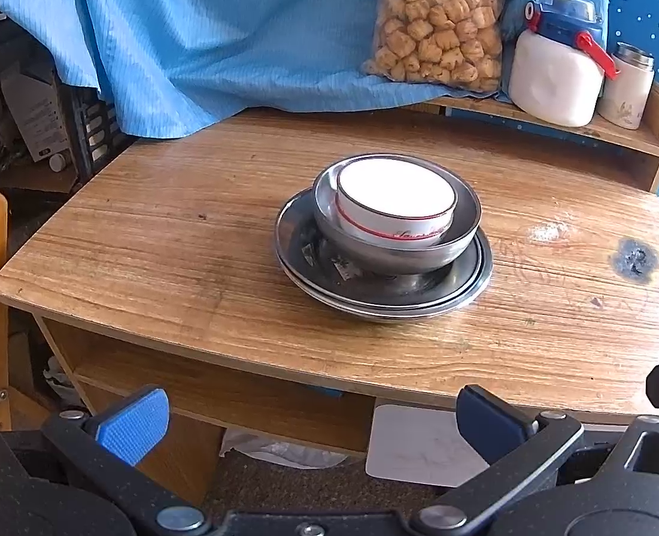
Give me the range from the camera to the surface at x=202, y=213. Report lengths in millimetres. Return JSON. -> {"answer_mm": 407}
Which is at a greater distance from the camera, the surface at x=591, y=151 or the surface at x=608, y=233? Return JSON. -> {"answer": "surface at x=591, y=151"}
From the camera, how far is the surface at x=219, y=465? Report lengths in millimetres. Return JSON. -> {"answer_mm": 952}
Along the viewing direction, how far away is the surface at x=640, y=100? Report lengths in millimetres. Return JSON. -> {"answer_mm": 460}
